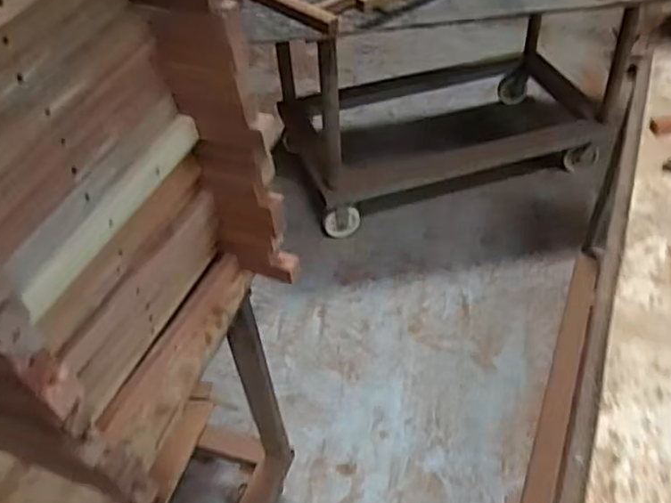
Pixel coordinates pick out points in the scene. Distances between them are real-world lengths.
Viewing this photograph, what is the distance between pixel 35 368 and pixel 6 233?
0.124 m

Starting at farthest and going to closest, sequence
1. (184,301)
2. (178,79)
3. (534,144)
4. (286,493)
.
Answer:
(534,144) → (286,493) → (184,301) → (178,79)

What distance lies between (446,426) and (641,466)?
846 mm

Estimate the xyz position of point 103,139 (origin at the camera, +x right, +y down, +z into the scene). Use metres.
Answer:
(-0.216, -0.102, 0.610)

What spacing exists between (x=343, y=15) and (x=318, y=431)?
985 mm

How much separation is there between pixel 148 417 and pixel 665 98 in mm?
1049

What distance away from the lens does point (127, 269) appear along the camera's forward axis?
69.2cm

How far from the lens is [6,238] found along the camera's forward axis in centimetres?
52.1

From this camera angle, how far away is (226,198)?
83.2 centimetres

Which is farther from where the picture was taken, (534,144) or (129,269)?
(534,144)

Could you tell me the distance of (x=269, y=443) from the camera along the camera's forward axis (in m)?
1.202

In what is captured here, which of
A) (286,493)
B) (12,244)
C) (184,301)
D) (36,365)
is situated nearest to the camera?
(36,365)

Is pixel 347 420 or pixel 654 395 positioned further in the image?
pixel 347 420

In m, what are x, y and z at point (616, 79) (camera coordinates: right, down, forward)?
(0.866, -0.522, 1.876)

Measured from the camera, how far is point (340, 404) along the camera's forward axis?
154.8 cm

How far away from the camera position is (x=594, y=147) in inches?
78.60

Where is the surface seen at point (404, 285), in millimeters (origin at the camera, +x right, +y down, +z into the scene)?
(207, 105, 1796)

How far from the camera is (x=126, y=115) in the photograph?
63.3cm

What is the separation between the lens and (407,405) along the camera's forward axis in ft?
5.006

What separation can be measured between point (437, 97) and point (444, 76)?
8.95 inches

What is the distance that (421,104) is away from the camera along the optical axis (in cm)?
244.2

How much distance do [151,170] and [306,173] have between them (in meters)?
1.338

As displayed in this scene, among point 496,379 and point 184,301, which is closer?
point 184,301
